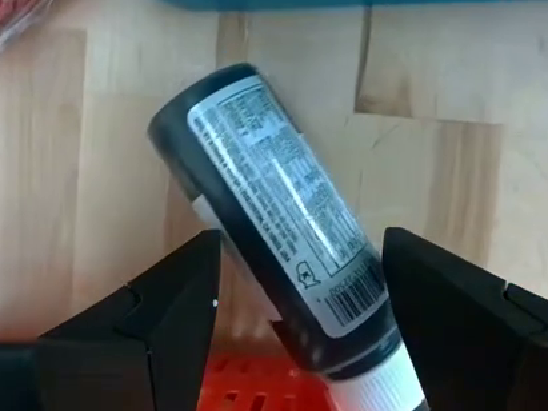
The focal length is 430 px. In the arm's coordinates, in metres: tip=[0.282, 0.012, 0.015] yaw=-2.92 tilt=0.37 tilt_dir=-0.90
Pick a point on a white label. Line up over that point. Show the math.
White label: at (272, 214)
Going straight down, the gripper lands at: (312, 250)
Error right in the picture ≈ -0.008 m
Error up in the picture ≈ 0.011 m
Picture right, in the arm's axes = (cos(yaw), sin(yaw)) = (cos(-2.92), sin(-2.92)) = (-0.976, -0.220)
Picture up, in the arm's axes = (-sin(yaw), cos(yaw)) = (0.220, -0.976)
Move = error right · picture right + error up · picture up = -0.008 · (-0.976, -0.220) + 0.011 · (0.220, -0.976) = (0.010, -0.009) m
Target = tip + move = (0.282, 0.012) + (0.010, -0.009) = (0.292, 0.003) m
Distance to move = √(0.010² + (-0.009)²) = 0.013 m
Lined up before the move (within 0.02 m)? 0.013 < 0.02, so yes
